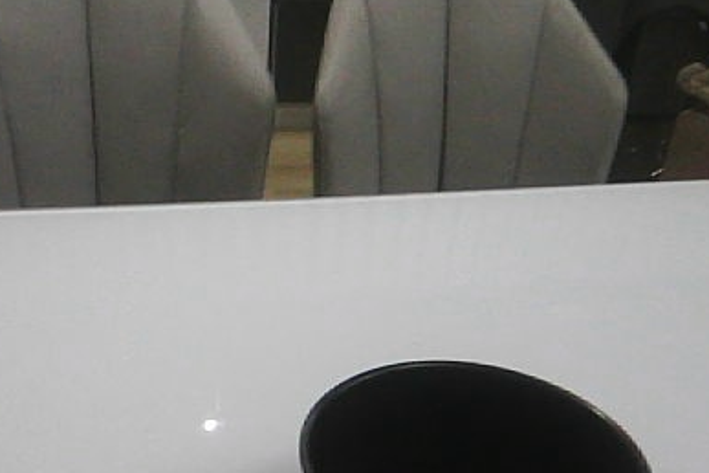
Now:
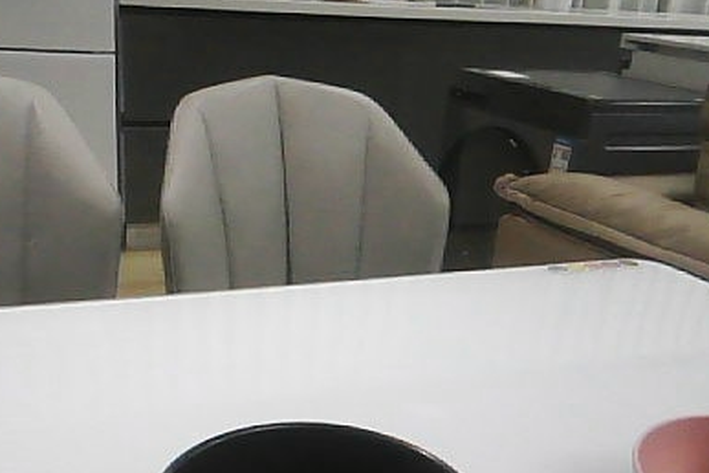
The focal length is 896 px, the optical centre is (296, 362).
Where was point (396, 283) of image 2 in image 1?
[561, 192]
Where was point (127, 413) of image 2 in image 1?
[272, 324]
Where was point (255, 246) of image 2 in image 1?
[409, 139]
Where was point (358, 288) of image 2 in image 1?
[518, 197]
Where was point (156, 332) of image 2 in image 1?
[305, 237]
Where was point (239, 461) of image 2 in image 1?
[386, 396]
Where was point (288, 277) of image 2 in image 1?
[441, 173]
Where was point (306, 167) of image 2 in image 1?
[471, 55]
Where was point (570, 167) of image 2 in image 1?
out of view
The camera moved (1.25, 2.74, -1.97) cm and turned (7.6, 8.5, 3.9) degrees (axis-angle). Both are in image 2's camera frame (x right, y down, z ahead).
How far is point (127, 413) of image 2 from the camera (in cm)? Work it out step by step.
In image 1: (272, 324)
Lens distortion: small
Corrected for the turn = (272, 324) rotated by (-7.6, -8.5, -3.9) degrees = (139, 450)
Disparity in y = 450 - 413 = 37 px
Pixels from centre = 450 - 362 = 88 px
Depth = (focal length · move down - pixels from centre · move ahead) / disparity = (896 · 2.74 - 88 · (-1.97)) / 37 = (2455.04 - (-173.36)) / 37 = 2628.4 / 37 = 71.0 cm
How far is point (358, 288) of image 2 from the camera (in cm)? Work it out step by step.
In image 1: (518, 197)
Lens distortion: small
Corrected for the turn = (518, 197) rotated by (-7.6, -8.5, -3.9) degrees = (371, 311)
Disparity in y = 311 - 288 = 23 px
Pixels from centre = 311 - 362 = -51 px
Depth = (focal length · move down - pixels from centre · move ahead) / disparity = (896 · 2.74 - (-51) · (-1.97)) / 23 = (2455.04 - 100.47) / 23 = 2354.57 / 23 = 102.4 cm
